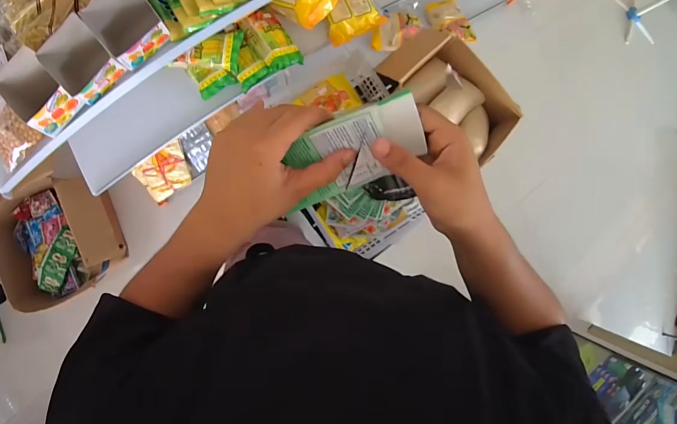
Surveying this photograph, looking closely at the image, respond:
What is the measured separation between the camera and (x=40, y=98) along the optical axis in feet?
1.164

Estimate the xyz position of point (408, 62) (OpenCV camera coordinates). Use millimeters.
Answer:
(169, -349, 815)

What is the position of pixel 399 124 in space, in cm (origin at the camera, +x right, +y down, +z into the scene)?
(4.9, -6.9, 28.6)

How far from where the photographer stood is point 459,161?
10.81 inches

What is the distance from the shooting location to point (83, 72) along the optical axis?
41.7 cm

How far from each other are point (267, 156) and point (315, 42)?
646 mm

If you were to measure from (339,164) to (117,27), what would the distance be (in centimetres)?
38.4

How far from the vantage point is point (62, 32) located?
0.334 metres

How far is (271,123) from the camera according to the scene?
0.877 feet

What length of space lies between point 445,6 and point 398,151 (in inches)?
49.33

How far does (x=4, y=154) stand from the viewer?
0.398 meters

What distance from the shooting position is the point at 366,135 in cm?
28.4

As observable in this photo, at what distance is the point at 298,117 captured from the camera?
0.890 feet

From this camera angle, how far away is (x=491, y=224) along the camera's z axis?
292 millimetres

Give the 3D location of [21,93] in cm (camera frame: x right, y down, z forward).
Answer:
(-42.3, -14.4, 33.9)
